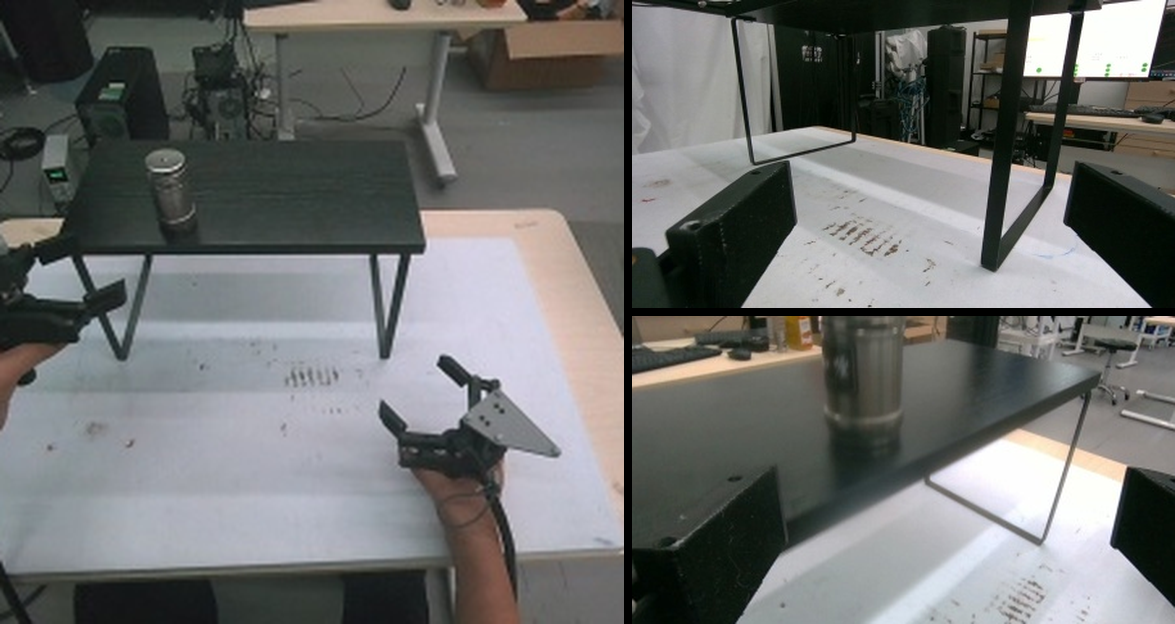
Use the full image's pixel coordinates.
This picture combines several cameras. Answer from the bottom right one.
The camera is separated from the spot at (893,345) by 16.6 cm.
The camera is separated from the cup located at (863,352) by 15.9 cm.
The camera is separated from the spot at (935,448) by 19.3 cm.
